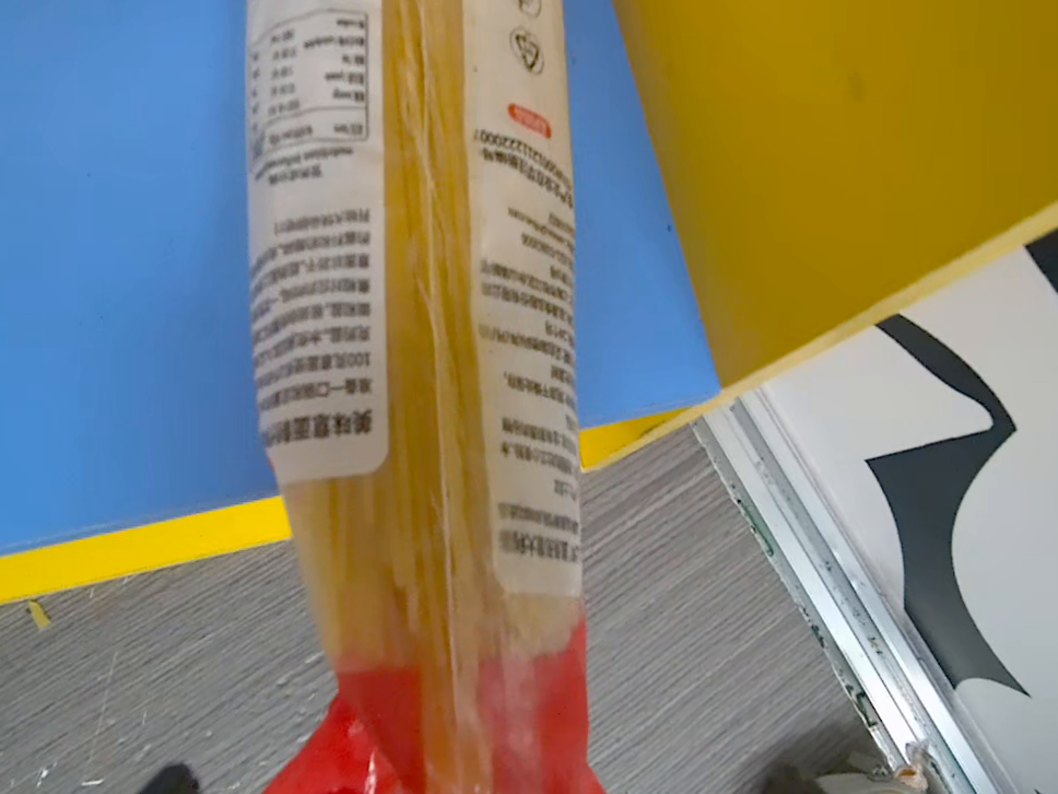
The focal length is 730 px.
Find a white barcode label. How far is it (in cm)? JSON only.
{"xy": [317, 148], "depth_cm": 14.9}
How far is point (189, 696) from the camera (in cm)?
28.6
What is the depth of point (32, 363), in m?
0.17
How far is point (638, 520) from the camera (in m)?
0.33
